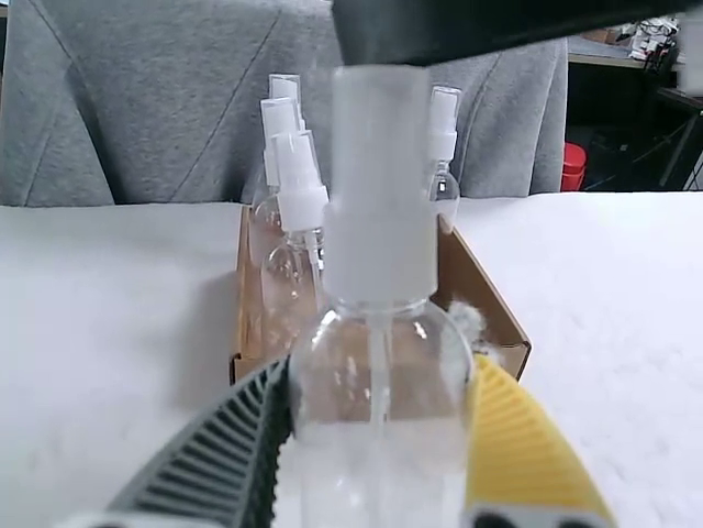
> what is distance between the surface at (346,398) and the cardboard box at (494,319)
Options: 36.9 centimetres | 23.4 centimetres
23.4 centimetres
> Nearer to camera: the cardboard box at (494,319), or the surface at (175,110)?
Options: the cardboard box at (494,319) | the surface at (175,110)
the cardboard box at (494,319)
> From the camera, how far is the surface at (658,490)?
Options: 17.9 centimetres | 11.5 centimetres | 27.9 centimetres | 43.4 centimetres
27.9 centimetres
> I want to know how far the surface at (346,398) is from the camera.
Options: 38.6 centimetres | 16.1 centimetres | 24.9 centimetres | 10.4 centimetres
10.4 centimetres
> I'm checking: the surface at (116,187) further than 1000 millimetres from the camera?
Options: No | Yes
No
